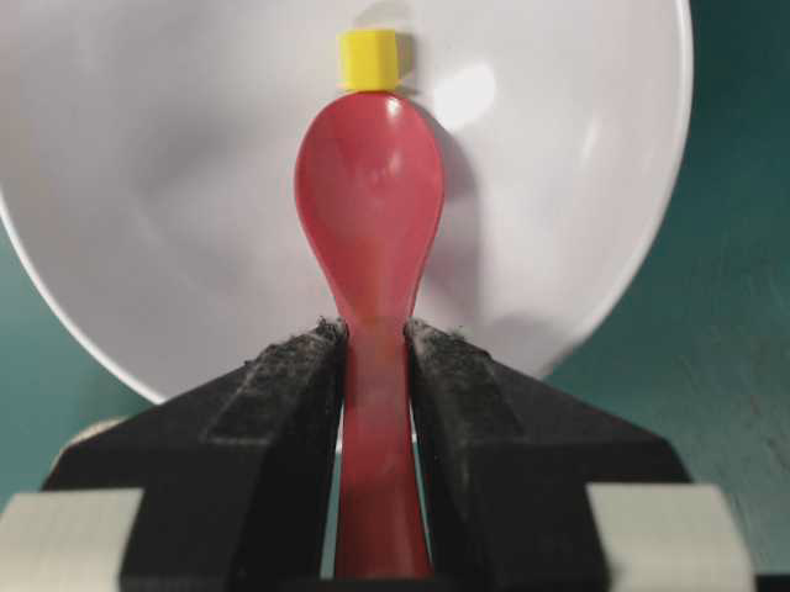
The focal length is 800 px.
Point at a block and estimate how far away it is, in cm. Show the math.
Location: (368, 59)
Edges: (369, 30), (369, 90)
Size in pixels = 90 - 30 = 60 px
Real size ≈ 1.6 cm
Distance = focal length × real size / size in pixels = 800 × 1.6 / 60 = 21.3 cm
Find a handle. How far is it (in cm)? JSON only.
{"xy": [373, 408], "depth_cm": 15.3}
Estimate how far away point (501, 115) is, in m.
0.204
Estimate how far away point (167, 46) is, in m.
0.208
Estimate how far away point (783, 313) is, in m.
0.215
